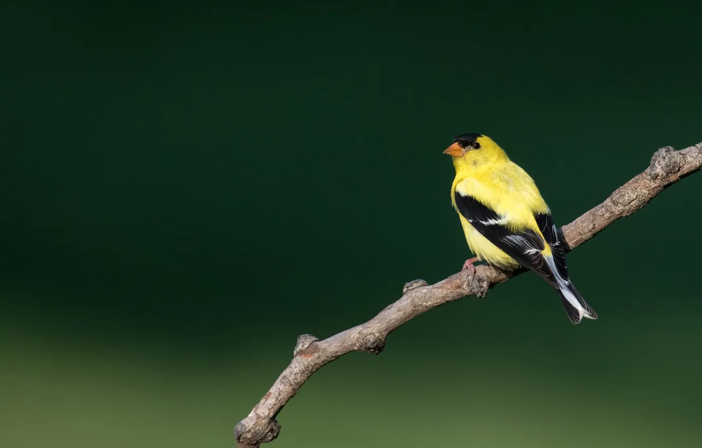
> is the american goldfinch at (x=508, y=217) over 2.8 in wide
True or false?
false
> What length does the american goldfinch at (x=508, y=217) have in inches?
4.5
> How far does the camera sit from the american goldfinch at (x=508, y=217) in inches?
20.4
